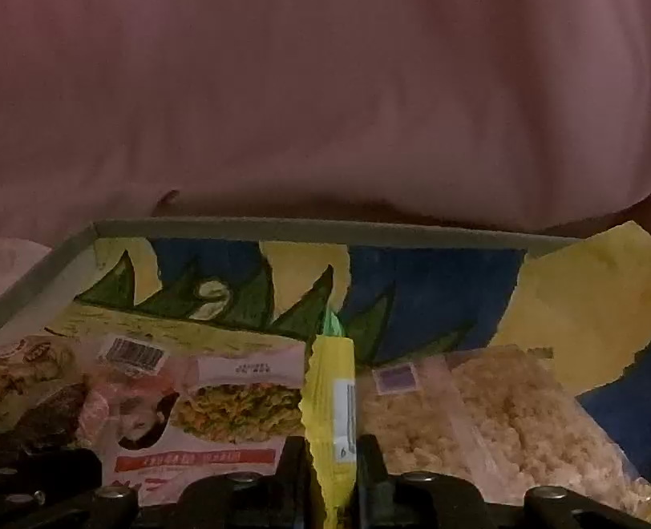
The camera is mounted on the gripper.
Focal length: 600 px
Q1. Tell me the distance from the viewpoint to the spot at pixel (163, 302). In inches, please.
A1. 13.6 inches

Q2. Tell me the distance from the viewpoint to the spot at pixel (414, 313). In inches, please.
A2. 12.3 inches

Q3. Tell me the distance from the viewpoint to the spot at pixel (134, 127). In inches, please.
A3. 20.1 inches

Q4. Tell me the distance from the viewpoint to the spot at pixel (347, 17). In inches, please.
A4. 16.4 inches

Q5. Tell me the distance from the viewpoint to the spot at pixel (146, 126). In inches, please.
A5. 20.0 inches

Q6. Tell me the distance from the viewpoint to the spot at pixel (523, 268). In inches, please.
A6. 12.4 inches

